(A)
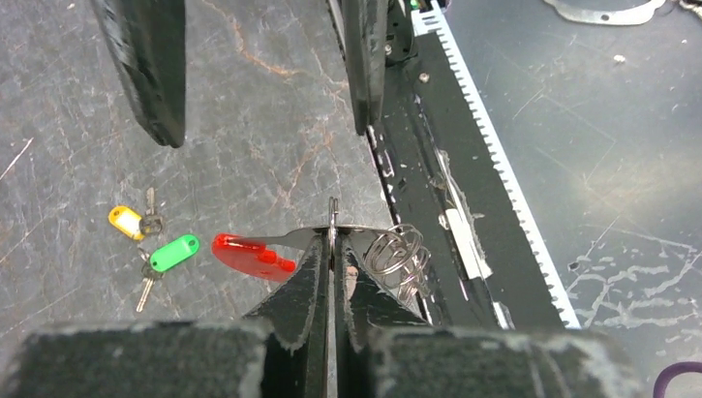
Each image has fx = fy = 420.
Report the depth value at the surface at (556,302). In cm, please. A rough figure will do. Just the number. 38
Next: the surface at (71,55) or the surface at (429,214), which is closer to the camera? surface at (429,214)
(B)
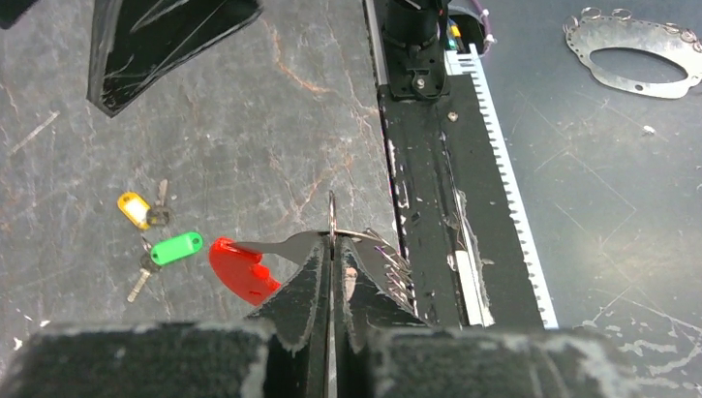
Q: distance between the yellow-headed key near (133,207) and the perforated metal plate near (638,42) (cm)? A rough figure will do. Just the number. 63
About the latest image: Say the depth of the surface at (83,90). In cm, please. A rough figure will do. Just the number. 48
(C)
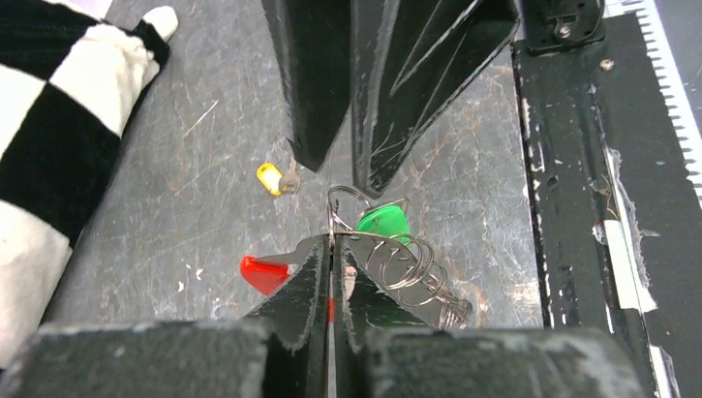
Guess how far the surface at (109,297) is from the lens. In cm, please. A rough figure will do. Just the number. 47
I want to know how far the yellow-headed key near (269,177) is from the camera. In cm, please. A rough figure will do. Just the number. 46
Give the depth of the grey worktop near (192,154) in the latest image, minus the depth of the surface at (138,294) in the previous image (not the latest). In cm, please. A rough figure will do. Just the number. 15
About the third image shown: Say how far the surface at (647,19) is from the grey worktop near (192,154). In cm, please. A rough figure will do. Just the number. 52
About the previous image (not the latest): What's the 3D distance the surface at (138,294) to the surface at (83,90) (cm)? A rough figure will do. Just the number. 27
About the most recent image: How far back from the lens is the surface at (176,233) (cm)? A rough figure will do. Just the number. 48
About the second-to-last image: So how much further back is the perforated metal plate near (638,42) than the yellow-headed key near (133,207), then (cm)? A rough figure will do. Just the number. 12
